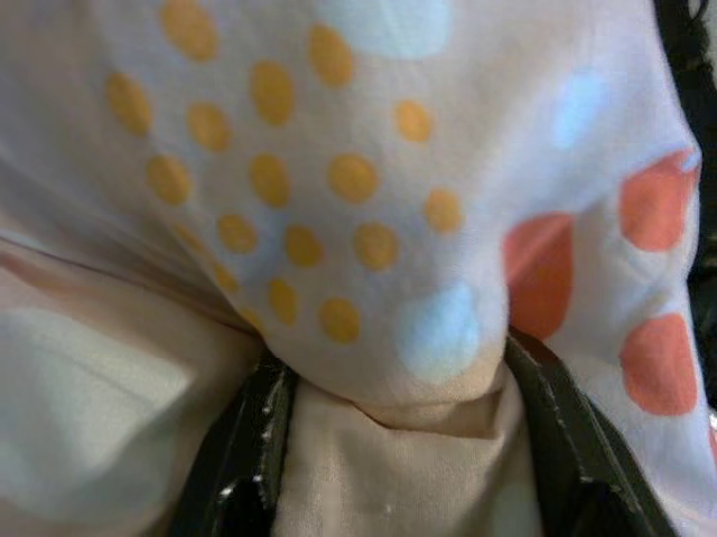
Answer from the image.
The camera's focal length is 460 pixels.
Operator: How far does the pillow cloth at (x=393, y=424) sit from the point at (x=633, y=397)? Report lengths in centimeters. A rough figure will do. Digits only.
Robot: 5
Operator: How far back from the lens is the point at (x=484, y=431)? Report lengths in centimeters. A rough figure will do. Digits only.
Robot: 8
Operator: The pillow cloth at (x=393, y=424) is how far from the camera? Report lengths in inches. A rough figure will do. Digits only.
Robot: 3
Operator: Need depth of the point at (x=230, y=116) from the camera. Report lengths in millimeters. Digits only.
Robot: 61
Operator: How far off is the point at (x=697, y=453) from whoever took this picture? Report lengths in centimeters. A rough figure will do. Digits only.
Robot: 8
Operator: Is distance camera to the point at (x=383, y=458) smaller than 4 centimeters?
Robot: No
